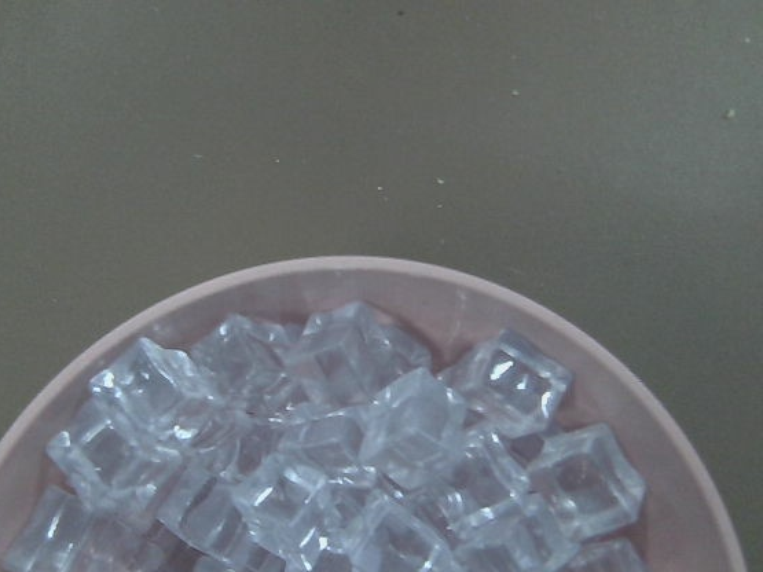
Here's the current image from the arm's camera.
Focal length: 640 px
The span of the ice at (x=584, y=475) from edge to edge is 2.4 centimeters.
